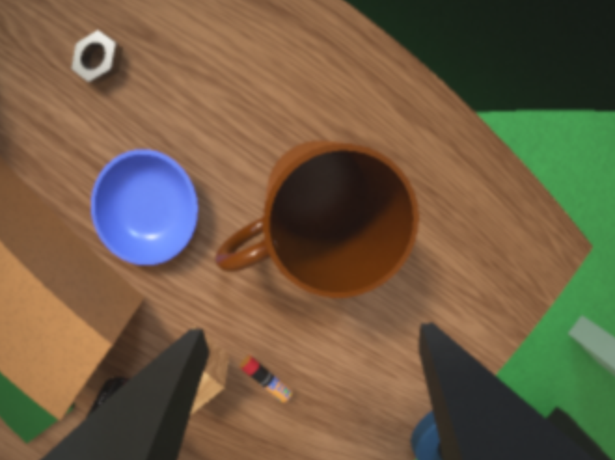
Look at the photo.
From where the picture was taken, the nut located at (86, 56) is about 23.8 cm away.
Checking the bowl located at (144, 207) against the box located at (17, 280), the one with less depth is the box.
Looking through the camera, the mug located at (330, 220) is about 28.7 cm away.
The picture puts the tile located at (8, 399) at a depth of 29.4 cm.
